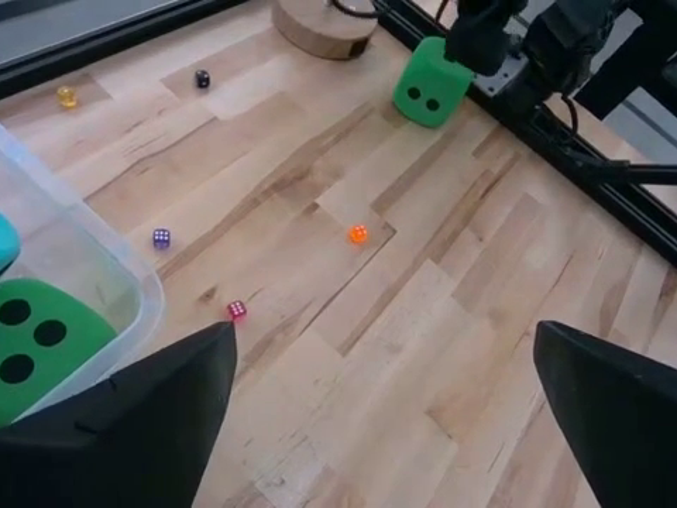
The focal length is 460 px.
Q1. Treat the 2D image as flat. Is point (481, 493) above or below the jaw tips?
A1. Point (481, 493) appears below the jaw tips in the 2D image.

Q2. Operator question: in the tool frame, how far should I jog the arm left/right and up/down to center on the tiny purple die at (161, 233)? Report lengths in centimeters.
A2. Shift 18 cm to the left and 6 cm down.

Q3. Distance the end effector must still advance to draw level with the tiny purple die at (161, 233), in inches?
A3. Something like 11 in.

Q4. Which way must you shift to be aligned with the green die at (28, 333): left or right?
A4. I'd say left.

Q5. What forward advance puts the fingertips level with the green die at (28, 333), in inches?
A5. Looks like 6 in.

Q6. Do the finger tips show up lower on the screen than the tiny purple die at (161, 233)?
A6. Yes.

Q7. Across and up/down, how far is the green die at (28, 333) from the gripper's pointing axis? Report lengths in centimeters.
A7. Aligning the claw with the green die at (28, 333) in the gripper's own frame takes 20 cm to the left and 8 cm down.

